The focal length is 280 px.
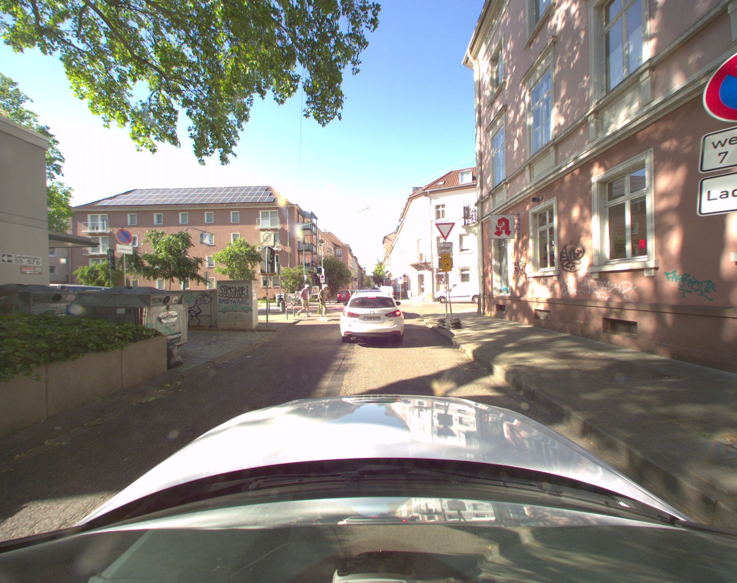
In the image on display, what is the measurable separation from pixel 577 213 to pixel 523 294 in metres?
3.27

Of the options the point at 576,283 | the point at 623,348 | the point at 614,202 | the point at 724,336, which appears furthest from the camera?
the point at 576,283

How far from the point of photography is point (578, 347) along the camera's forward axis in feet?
18.4

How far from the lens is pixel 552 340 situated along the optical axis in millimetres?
6363

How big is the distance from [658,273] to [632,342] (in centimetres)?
136

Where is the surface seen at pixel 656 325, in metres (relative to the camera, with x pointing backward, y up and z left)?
(-4.87, -0.63, -5.00)

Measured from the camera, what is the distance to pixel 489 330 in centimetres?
841

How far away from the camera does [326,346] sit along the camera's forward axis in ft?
25.0

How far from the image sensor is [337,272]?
145 ft

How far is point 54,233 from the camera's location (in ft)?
36.0

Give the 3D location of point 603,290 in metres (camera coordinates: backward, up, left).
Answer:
(-6.05, -0.01, -5.04)

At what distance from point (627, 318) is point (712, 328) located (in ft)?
4.38

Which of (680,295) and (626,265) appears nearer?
(680,295)

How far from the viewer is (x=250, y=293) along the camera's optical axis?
10.7 meters

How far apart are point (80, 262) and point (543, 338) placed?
167 feet

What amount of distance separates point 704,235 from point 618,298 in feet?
5.92

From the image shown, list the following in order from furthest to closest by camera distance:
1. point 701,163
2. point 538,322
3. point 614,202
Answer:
point 538,322 → point 614,202 → point 701,163

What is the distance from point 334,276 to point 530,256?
36.9 metres

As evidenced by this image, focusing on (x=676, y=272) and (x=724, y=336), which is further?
(x=676, y=272)

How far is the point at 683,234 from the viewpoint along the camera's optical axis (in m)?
4.47

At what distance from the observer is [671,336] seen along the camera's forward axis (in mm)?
4573

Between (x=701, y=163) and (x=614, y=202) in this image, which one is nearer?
(x=701, y=163)

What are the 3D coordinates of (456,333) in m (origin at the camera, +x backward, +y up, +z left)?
(-8.38, -1.32, -2.53)
